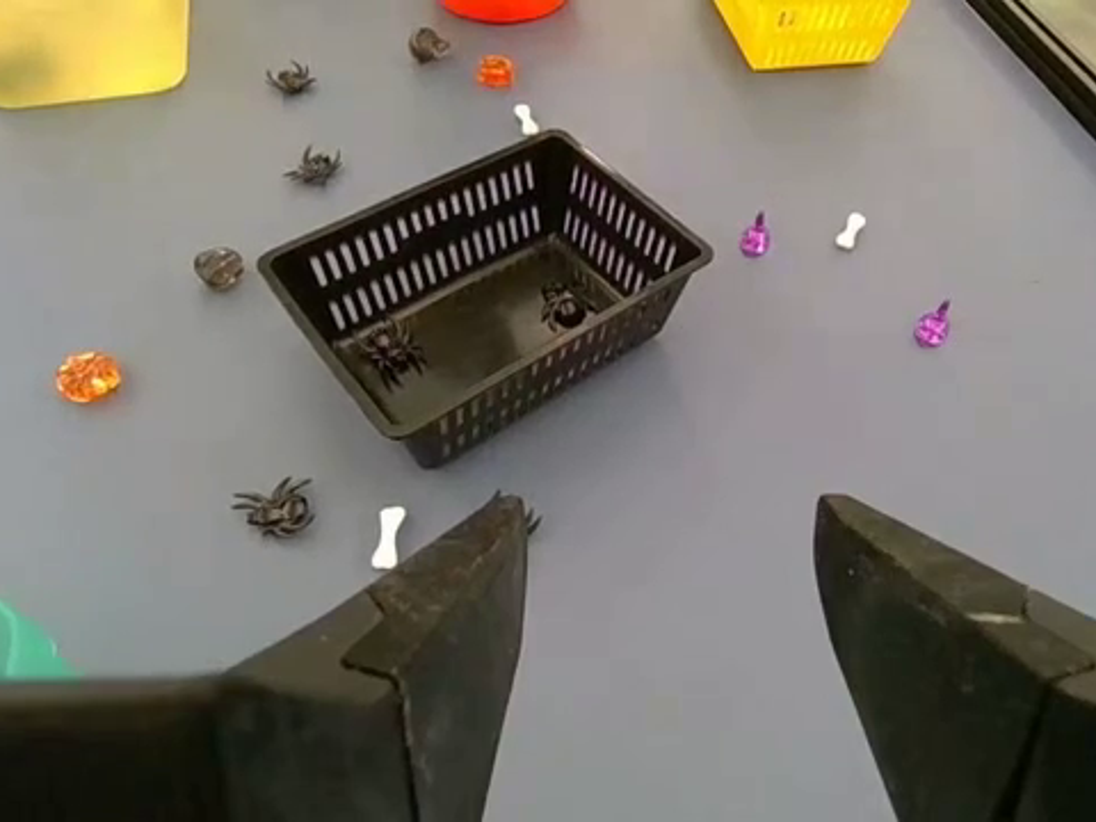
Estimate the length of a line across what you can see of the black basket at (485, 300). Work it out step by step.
Actual span ≈ 10.9 cm
Edge pixels: (436, 179), (563, 388)
Span in the image = sqrt((563 - 436)^2 + (388 - 179)^2) = 245 px
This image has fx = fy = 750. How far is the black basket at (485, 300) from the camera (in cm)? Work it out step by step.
Depth = focal length * actual span / span in the image = 750 * 10.9 / 245 = 33.4 cm
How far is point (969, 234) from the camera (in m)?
0.406
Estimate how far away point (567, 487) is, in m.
0.305
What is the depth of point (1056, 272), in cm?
39.1
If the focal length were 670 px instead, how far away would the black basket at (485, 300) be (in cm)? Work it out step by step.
Depth = focal length * actual span / span in the image = 670 * 10.9 / 245 = 29.8 cm
